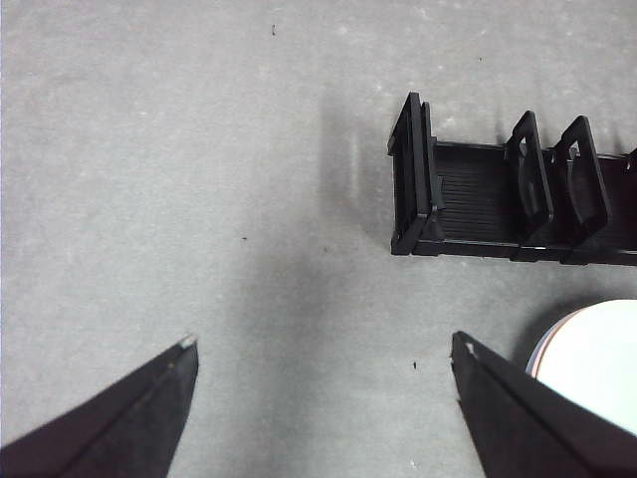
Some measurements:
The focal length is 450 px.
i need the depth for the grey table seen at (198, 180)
42.0 centimetres
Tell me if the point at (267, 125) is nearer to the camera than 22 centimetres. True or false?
false
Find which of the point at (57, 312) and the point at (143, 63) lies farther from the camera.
the point at (143, 63)
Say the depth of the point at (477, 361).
10.2 centimetres
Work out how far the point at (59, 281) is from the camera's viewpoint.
37.1 centimetres
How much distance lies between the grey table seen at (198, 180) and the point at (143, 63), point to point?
15.0 centimetres
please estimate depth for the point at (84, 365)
34.8 centimetres
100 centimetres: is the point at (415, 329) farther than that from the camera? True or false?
false
